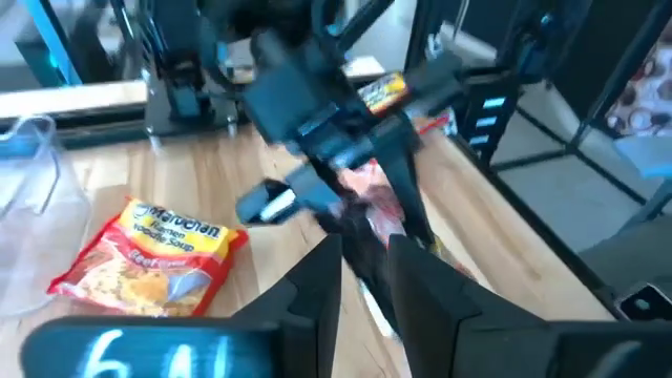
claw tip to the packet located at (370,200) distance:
10.9 cm
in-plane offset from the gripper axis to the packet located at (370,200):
1.0 cm to the right, then 2.3 cm down
